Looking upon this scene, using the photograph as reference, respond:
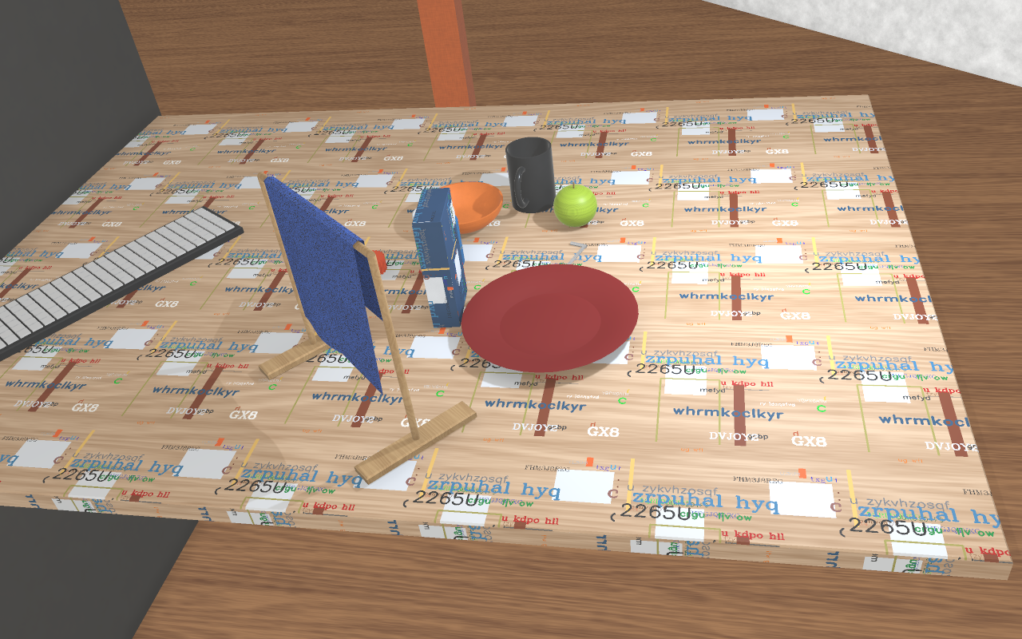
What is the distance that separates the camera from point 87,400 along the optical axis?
1.236 meters

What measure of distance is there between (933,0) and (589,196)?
3023mm

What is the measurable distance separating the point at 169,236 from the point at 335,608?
0.910 metres

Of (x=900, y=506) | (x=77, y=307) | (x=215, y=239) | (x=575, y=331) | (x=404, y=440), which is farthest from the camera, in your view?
(x=215, y=239)

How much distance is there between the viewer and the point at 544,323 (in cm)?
125.2

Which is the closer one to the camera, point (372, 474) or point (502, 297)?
point (372, 474)

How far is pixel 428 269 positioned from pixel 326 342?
171 mm

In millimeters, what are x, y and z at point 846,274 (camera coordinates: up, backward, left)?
(64, -1269, -475)

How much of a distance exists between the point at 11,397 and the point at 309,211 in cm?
58.7

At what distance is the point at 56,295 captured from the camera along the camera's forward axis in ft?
4.689

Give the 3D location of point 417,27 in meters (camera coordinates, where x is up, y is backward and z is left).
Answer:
(1.600, -4.919, 0.510)

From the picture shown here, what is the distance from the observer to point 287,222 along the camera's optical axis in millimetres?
1076

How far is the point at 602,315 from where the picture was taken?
49.21 inches

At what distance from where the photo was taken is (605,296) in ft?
4.178

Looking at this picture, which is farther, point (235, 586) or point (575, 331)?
point (235, 586)

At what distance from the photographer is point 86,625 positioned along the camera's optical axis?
5.969 feet

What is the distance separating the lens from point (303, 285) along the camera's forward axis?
44.56 inches
